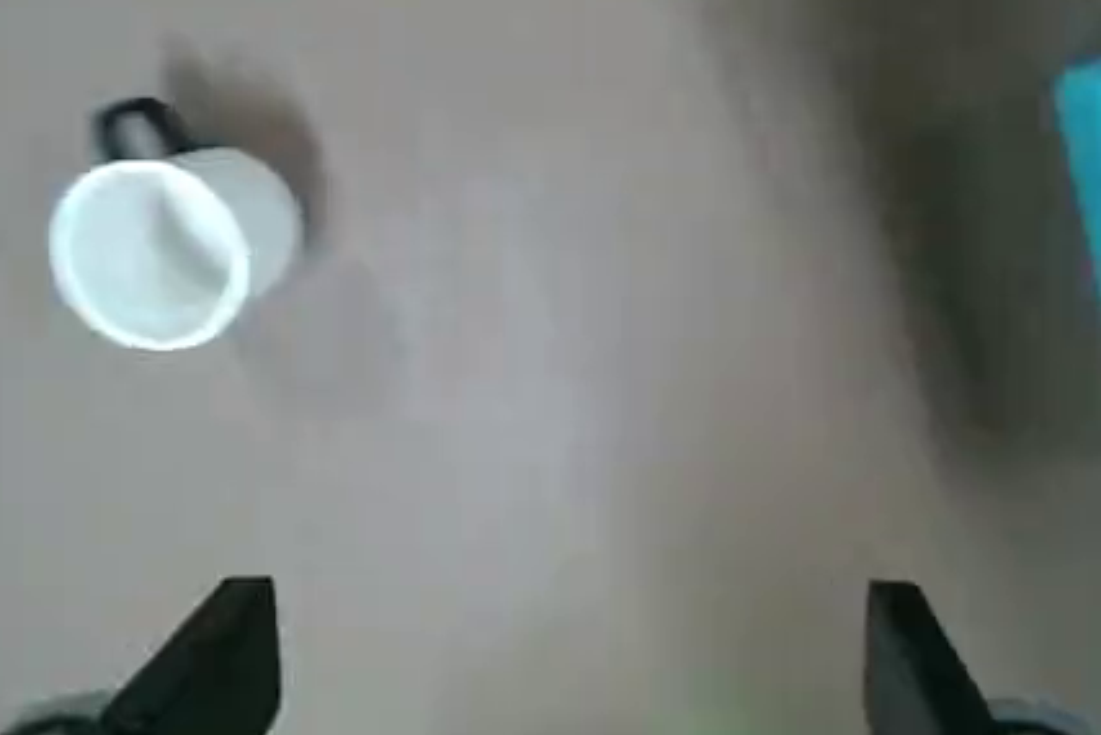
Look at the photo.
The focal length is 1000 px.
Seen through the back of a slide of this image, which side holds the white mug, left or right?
right
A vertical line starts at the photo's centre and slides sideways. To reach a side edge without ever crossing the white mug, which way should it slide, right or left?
right
